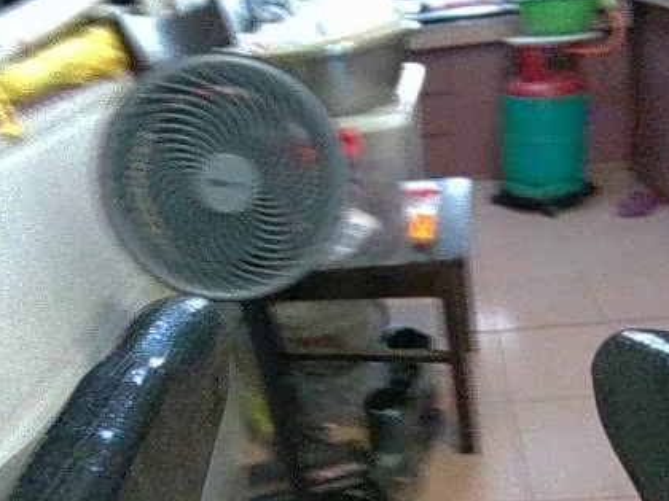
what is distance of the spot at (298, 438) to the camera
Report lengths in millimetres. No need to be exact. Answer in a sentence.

In this image, the depth of the spot at (298, 438) is roughly 989 mm.

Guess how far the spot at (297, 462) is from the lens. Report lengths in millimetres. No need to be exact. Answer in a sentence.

Seen from the camera, the spot at (297, 462) lies at a depth of 1000 mm.

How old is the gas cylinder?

I can't tell the age of the green and red cylinder from a photo.

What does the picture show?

A blurry, cluttered room with a round grey fan in front of a dark-legged table, a green and red cylinder by brown cabinets, and a pale tiled floor.

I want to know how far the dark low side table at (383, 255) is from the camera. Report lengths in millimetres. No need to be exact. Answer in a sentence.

From where the picture was taken, the dark low side table at (383, 255) is about 1017 mm away.

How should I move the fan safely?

Switch it off and unplug it first, then hold it by its stand rather than the round grille.

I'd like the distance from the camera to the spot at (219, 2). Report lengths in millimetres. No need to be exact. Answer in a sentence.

The camera is separated from the spot at (219, 2) by 1285 mm.

